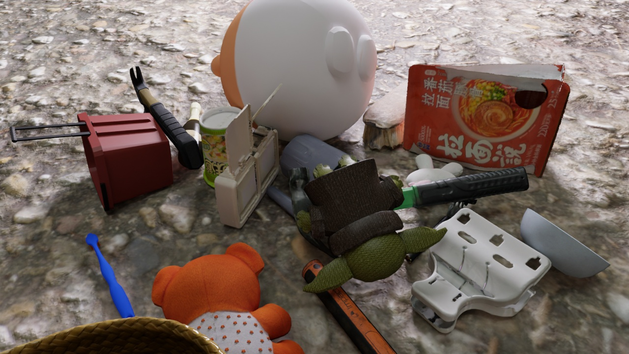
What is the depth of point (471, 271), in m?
0.488
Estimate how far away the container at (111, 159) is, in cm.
70.1
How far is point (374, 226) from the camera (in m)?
0.495
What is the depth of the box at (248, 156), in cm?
63.7
